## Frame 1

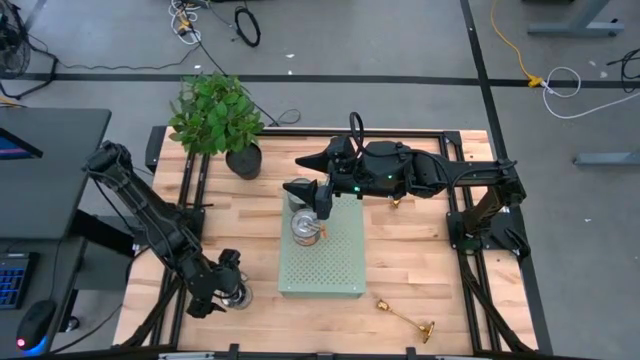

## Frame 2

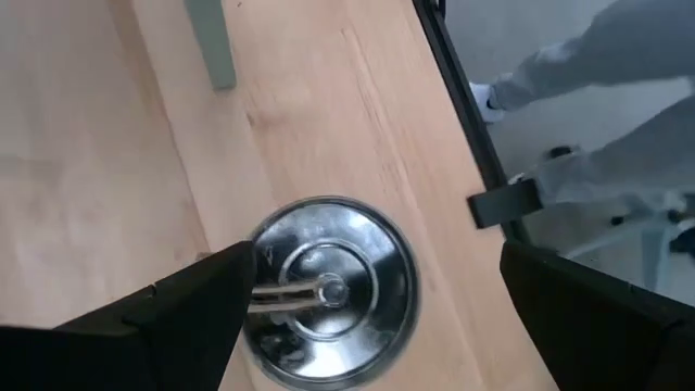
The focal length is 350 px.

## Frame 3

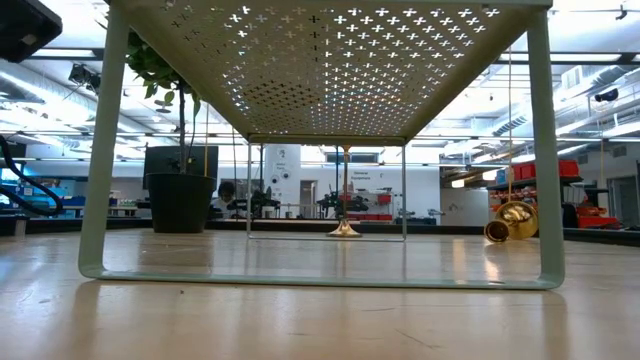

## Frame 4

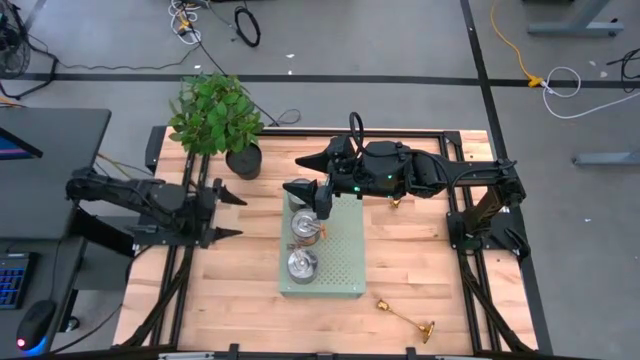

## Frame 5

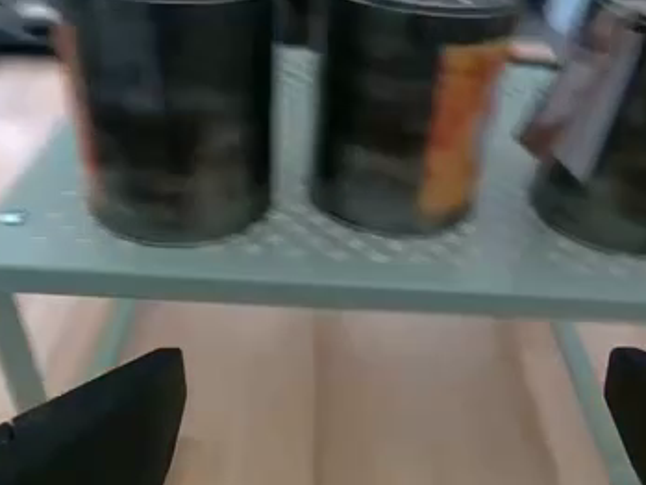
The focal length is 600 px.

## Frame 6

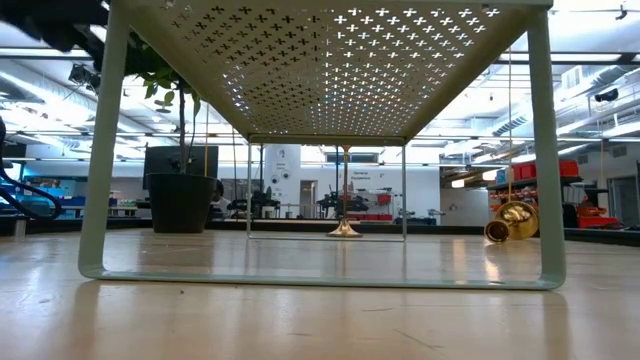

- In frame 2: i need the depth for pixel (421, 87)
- I'd say 0.29 m.
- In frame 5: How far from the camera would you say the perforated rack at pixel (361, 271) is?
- 0.23 m.
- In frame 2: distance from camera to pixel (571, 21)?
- 1.40 m from the camera.
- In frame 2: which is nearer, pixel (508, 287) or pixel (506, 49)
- Closer: pixel (508, 287)
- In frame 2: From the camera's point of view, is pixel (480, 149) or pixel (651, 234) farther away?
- Pixel (651, 234), it's more distant.
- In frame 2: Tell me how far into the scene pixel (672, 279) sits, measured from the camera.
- Around 1.24 m.
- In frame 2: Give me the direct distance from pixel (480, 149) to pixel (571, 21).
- About 1.52 m apart.
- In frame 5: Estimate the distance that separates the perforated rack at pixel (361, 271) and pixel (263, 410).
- Approximately 0.17 m.
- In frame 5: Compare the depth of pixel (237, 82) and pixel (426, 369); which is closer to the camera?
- Going with pixel (237, 82).
